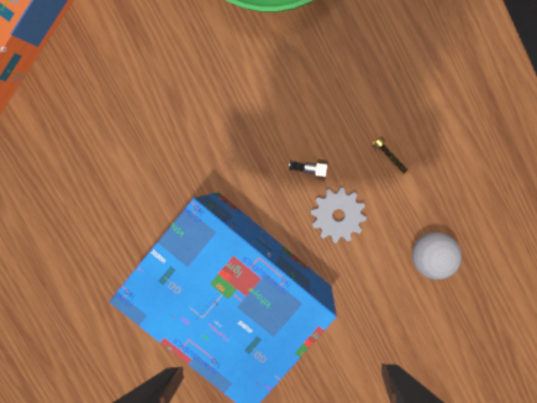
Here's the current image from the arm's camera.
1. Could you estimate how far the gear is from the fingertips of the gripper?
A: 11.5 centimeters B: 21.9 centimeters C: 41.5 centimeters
B: 21.9 centimeters
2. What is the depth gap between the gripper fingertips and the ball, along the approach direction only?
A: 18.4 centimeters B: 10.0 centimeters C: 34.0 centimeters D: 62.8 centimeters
A: 18.4 centimeters
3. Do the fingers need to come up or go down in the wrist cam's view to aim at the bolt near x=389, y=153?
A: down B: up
B: up
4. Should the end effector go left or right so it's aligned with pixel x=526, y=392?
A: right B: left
A: right
